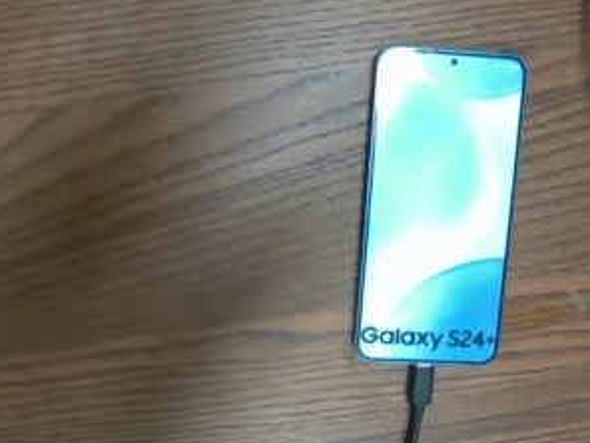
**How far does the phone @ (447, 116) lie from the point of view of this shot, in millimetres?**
It's 320 mm away.

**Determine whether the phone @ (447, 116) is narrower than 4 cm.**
No

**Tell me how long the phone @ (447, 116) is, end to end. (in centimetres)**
I'd guess 15.8 cm.

